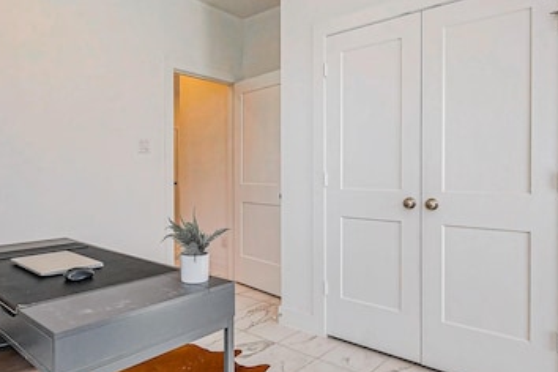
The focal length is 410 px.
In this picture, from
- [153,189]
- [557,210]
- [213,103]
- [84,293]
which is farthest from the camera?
[213,103]

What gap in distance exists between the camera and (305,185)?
2.98 m

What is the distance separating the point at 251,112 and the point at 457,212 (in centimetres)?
218

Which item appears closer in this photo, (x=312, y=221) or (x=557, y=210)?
(x=557, y=210)

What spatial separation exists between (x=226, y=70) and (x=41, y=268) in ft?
9.74

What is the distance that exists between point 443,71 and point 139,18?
2327 mm

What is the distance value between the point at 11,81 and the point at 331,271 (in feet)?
8.11

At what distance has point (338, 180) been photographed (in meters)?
2.83

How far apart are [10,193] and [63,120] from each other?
62 centimetres

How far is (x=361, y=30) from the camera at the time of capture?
8.80 ft

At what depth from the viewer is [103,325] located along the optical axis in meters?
1.04

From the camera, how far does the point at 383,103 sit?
8.65ft

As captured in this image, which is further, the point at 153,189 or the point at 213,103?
the point at 213,103

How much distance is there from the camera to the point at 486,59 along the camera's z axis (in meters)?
2.30

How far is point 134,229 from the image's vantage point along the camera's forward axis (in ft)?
10.6

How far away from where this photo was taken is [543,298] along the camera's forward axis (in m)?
2.21

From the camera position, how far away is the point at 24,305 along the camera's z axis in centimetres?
111

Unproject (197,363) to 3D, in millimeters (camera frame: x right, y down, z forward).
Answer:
(-507, 1075, 2494)

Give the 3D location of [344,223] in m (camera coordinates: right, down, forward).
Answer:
(0.42, 0.24, 2.83)

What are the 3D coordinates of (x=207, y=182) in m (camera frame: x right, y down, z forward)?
(-0.82, -0.05, 4.49)

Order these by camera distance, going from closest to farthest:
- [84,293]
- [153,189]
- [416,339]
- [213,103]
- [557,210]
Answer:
[84,293] → [557,210] → [416,339] → [153,189] → [213,103]

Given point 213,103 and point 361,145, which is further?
point 213,103

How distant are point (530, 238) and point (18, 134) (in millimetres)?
3012
